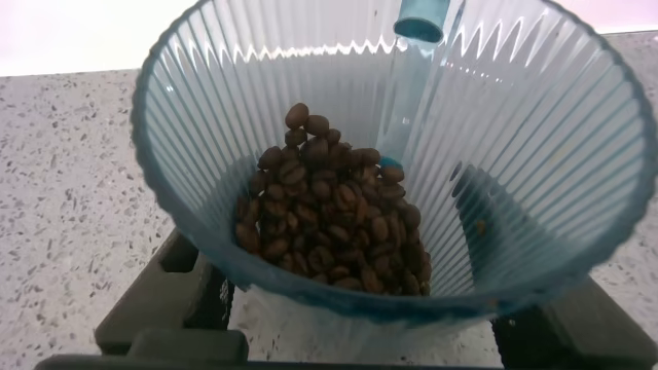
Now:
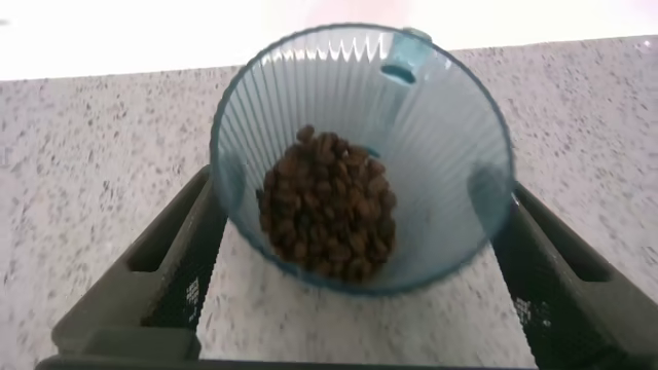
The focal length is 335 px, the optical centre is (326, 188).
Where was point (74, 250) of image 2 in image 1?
[27, 268]
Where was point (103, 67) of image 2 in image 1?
[72, 65]
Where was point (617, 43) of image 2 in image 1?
[629, 37]
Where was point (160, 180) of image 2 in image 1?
[132, 187]
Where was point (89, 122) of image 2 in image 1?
[54, 124]
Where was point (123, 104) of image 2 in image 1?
[94, 104]
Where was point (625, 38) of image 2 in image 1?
[637, 31]
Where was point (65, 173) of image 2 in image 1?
[21, 180]
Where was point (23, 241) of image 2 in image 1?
out of view
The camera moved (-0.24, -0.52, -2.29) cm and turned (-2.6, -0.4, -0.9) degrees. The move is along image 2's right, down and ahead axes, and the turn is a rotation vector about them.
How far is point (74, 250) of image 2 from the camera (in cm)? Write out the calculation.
Match in image 1: (27, 268)
Lens distortion: small
Without the rotation = (27, 268) rotated by (2.6, 0.4, 0.9) degrees = (33, 247)
Shift in x = 33 - 74 = -41 px
Pixels from centre = 33 - 326 = -293 px
Depth = (focal length · move right - pixels from centre · move ahead) / shift = (335 · (-0.24) - (-293) · (-2.29)) / (-41) = (-80.4 - 670.97) / (-41) = -751.37 / (-41) = 18.3 cm
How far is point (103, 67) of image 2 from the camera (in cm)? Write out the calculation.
Match in image 1: (72, 65)
Lens distortion: small
Without the rotation = (72, 65) rotated by (2.6, 0.4, 0.9) degrees = (73, 44)
Shift in x = 73 - 103 = -30 px
Pixels from centre = 73 - 326 = -253 px
Depth = (focal length · move right - pixels from centre · move ahead) / shift = (335 · (-0.24) - (-253) · (-2.29)) / (-30) = (-80.4 - 579.37) / (-30) = -659.77 / (-30) = 22.0 cm
